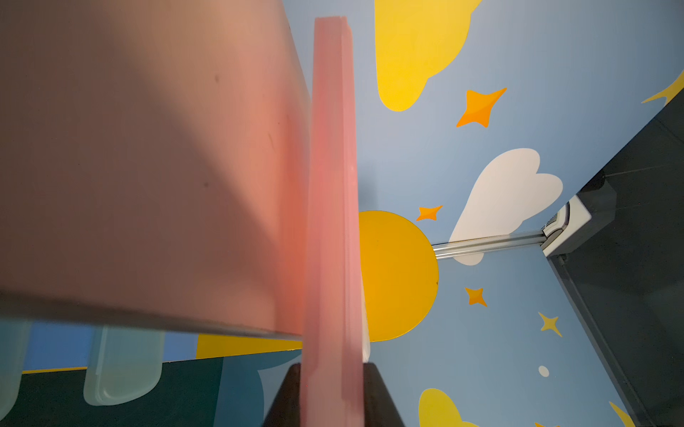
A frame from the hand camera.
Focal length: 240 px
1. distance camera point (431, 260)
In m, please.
~0.36 m
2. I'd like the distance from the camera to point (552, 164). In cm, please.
~45 cm
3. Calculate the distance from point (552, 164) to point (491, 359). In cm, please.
~44 cm
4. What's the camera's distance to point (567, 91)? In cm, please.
~33 cm
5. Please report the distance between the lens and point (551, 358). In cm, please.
~57 cm
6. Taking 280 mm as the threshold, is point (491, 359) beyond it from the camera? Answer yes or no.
yes
